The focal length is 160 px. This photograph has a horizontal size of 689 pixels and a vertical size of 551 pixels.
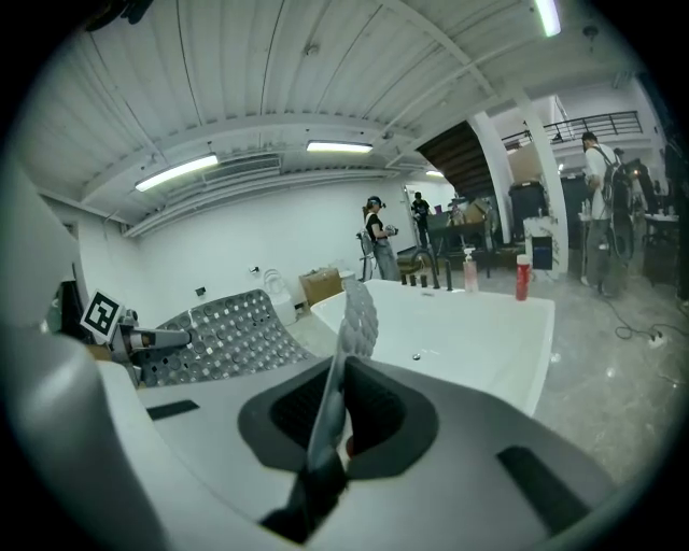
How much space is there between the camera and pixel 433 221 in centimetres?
305.5

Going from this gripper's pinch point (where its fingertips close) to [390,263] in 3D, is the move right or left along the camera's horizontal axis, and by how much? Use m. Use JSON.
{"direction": "right", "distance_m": 0.619}

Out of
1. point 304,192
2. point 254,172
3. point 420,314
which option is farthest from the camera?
point 304,192

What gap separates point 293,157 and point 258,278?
95.98 inches

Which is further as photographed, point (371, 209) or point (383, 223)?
point (383, 223)

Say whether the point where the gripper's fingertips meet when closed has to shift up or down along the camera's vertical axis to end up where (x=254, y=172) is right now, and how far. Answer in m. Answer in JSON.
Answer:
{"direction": "up", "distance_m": 1.839}

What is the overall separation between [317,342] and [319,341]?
30 millimetres

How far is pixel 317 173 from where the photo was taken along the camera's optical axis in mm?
2935

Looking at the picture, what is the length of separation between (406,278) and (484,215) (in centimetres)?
219.0

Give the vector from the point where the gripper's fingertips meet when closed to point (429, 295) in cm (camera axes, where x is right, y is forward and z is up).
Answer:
(55.7, 90.4, -6.6)

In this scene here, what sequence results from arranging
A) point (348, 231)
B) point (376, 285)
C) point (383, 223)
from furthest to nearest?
point (383, 223) → point (348, 231) → point (376, 285)

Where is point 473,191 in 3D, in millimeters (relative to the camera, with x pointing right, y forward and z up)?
(3269, 3265, 2239)

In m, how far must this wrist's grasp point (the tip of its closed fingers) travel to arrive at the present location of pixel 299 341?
2.129

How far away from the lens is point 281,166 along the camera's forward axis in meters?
2.761

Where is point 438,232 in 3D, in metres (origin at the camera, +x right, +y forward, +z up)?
(1.699, 2.701, 0.823)

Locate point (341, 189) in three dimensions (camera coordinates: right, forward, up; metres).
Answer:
(-0.111, 3.682, 2.146)

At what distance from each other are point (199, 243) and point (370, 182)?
4293mm

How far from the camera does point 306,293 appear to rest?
321.4cm

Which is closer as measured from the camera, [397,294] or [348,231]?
[397,294]

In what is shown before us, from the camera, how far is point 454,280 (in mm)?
2614

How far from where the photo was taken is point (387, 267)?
2.228 meters

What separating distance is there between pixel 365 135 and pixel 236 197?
271.7cm

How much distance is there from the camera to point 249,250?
286.5cm

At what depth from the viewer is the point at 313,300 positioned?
9.022 ft

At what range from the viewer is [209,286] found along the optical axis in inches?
100.30

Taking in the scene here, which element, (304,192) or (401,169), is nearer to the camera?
(304,192)

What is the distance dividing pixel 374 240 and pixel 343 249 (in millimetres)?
1664
